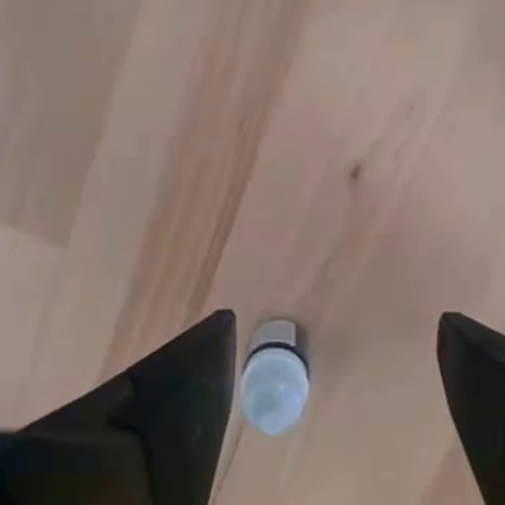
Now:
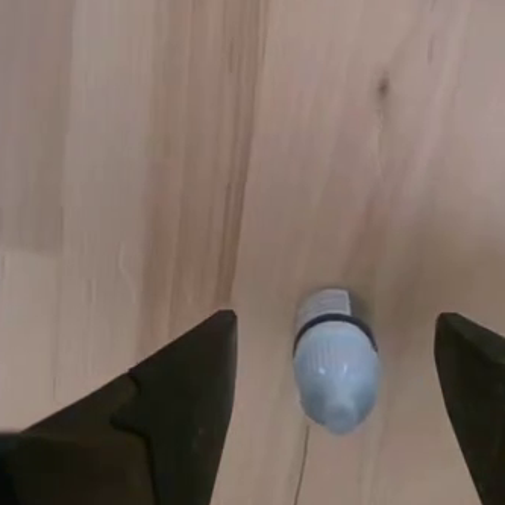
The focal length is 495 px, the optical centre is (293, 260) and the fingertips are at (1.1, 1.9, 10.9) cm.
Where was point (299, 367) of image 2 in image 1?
[247, 382]
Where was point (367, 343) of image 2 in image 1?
[302, 368]
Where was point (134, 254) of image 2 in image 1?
[127, 264]
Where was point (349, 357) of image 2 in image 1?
[286, 378]
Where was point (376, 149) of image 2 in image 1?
[343, 216]
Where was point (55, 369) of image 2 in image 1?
[35, 361]
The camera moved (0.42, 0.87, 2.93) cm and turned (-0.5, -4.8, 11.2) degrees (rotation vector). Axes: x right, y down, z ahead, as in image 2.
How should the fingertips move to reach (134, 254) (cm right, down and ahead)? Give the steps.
Same point in image 1: (127, 264)
Lens distortion: small
With the camera's turn undone = (127, 264) rotated by (0.5, 4.8, -11.2) degrees = (175, 287)
Parallax in x = 175 − 134 = 41 px
Pixels from centre = 175 − 293 = -118 px
Depth = (focal length × move right − pixels from centre × move ahead) / parallax = (495 × 0.42 − (-118) × 2.93) / 41 = (207.9 − (-345.74)) / 41 = 553.64 / 41 = 13.5 cm
Right of the camera = (x − centre x) × depth / focal length = (134 − 293) × 13.5 / 495 = -4.3 cm
Down from the camera = (y − centre y) × depth / focal length = (254 − 260) × 13.5 / 495 = -0.2 cm
From the fingertips = (right, down, depth) − fingertips = (-4.3, -0.2, 13.5) − (1.1, 1.9, 10.9) = (-5.4, -2.1, 2.6) cm
If I closed now, would that point be between the fingertips? no
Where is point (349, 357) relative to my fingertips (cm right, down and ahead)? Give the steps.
Same point in image 1: (286, 378)
Lens distortion: small
With the camera's turn undone = (286, 378) rotated by (0.5, 4.8, -11.2) degrees = (350, 369)
Parallax in y = 369 − 357 = 12 px
Pixels from centre = 369 − 260 = 109 px
Depth = (focal length × move down − pixels from centre × move ahead) / parallax = (495 × 0.87 − 109 × 2.93) / 12 = (430.65 − 319.37) / 12 = 111.28 / 12 = 9.3 cm
Right of the camera = (x − centre x) × depth / focal length = (349 − 293) × 9.3 / 495 = 1.1 cm
Down from the camera = (y − centre y) × depth / focal length = (357 − 260) × 9.3 / 495 = 1.8 cm
From the fingertips = (right, down, depth) − fingertips = (1.1, 1.8, 9.3) − (1.1, 1.9, 10.9) = (0.0, -0.1, -1.6) cm
If I closed now, would that point be between the fingertips? yes
